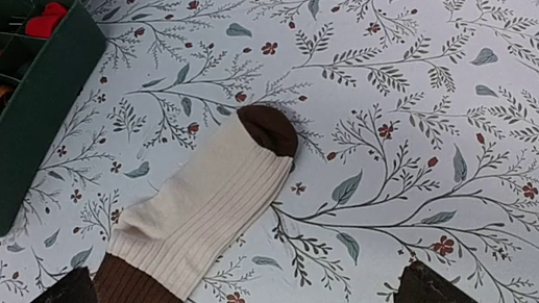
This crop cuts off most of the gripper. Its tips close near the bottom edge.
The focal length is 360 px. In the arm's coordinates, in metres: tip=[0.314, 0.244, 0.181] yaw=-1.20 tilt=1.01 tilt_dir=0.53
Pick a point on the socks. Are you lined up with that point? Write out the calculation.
Socks: at (205, 209)
Where the gripper would land if it went straight down: (308, 295)
Offset right in the picture ≈ -0.076 m
Offset up in the picture ≈ 0.072 m
Picture right, in the arm's axes = (cos(yaw), sin(yaw)) = (cos(-1.20), sin(-1.20)) = (0.362, -0.932)
Picture up, in the arm's axes = (-sin(yaw), cos(yaw)) = (0.932, 0.362)
Move = offset right × picture right + offset up × picture up = -0.076 × (0.362, -0.932) + 0.072 × (0.932, 0.362) = (0.040, 0.097) m
Goal = tip + move = (0.314, 0.244) + (0.040, 0.097) = (0.354, 0.341) m
Distance to move = √(0.040² + 0.097²) = 0.105 m
Lined up (within 0.02 m)? 0.105 ≥ 0.02, so no
